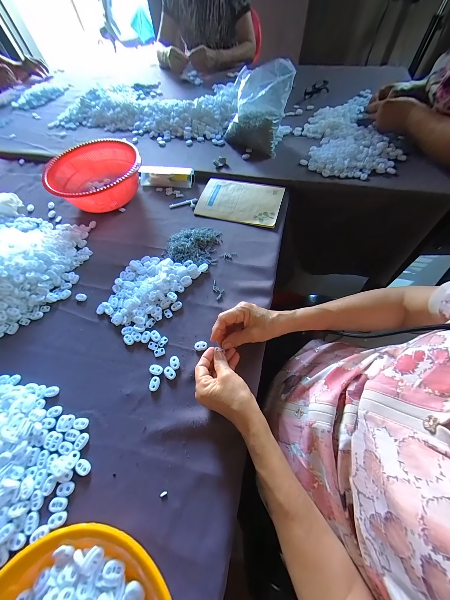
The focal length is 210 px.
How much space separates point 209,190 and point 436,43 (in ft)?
8.156

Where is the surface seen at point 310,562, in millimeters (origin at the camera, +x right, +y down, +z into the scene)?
(82, 252, 203)

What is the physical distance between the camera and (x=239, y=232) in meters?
0.501

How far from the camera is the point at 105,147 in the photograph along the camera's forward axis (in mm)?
598

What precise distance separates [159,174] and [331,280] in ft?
2.625

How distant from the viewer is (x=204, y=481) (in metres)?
0.283

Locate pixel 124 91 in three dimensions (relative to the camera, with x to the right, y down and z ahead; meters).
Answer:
(-0.458, -0.950, 0.962)

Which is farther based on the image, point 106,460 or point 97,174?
point 97,174

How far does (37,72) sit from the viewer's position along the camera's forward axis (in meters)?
1.195

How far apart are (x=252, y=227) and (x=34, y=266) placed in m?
0.488

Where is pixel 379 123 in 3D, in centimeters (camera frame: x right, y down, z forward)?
(43.9, -50.2, 59.9)

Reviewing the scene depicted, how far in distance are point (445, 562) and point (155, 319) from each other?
1.320 feet

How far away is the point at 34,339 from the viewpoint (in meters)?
0.408

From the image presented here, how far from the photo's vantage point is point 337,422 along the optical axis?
0.830 ft

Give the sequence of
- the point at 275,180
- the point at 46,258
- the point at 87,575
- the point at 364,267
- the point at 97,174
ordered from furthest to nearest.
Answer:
the point at 364,267, the point at 97,174, the point at 275,180, the point at 46,258, the point at 87,575

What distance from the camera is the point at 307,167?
23.16 inches

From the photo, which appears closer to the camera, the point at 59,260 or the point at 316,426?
the point at 316,426

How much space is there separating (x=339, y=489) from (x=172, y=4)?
1.962 meters

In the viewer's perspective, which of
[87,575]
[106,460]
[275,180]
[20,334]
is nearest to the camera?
[87,575]

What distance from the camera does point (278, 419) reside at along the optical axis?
32.4cm

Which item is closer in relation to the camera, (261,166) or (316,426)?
(316,426)

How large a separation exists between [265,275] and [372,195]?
38.5cm

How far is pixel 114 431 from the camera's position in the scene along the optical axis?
1.059 ft
